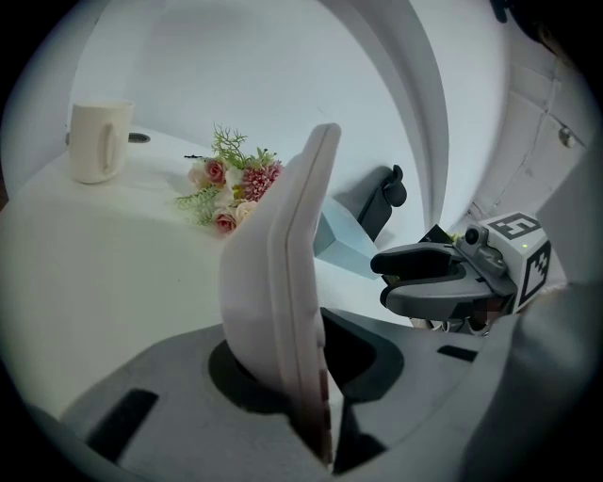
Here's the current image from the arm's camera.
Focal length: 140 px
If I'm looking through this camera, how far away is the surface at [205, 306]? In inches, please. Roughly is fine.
Approximately 4in.
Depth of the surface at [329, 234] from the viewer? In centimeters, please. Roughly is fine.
26cm from the camera.
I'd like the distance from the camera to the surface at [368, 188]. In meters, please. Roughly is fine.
About 0.75m.
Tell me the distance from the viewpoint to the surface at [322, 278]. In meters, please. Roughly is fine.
0.24m.
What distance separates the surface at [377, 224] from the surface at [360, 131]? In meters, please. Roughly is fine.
Close to 0.56m.
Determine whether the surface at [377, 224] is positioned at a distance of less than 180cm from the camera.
yes
